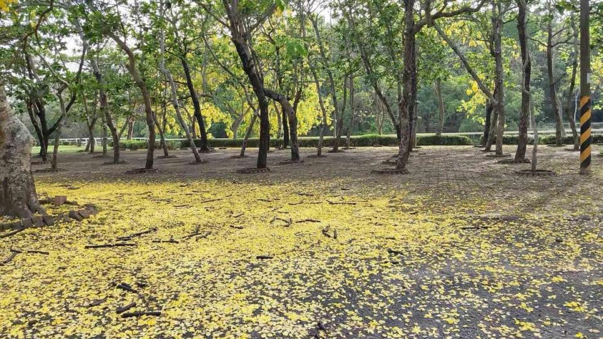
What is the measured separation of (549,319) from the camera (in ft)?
9.01

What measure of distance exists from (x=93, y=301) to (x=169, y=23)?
1653 cm

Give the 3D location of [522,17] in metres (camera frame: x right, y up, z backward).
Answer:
(6.26, 4.30, -11.52)

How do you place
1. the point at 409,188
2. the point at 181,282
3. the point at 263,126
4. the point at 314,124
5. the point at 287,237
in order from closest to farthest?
the point at 181,282 < the point at 287,237 < the point at 409,188 < the point at 263,126 < the point at 314,124

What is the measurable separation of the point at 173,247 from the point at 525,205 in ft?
17.3

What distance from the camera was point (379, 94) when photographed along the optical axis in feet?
58.5

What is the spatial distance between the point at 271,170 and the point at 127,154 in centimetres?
1763

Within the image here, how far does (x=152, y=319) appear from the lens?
9.45 ft

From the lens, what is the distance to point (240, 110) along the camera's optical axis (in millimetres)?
31859

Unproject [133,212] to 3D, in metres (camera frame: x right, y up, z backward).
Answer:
(-2.73, -0.70, -6.63)

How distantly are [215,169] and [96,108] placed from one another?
1189cm

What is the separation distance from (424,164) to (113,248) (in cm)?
1106

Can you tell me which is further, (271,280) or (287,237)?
(287,237)

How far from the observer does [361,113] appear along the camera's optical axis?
43.4 meters

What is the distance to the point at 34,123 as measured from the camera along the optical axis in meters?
20.0

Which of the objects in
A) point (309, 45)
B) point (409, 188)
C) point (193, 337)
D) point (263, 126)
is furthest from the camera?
point (309, 45)

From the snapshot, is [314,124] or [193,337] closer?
[193,337]

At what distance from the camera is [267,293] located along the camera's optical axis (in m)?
3.28

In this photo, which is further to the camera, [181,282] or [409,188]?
[409,188]

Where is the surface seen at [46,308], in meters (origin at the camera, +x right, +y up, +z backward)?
(-1.93, -1.05, -3.09)

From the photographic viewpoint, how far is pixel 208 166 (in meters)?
15.5

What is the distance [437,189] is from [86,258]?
6397 mm

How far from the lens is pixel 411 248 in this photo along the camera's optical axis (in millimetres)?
4387
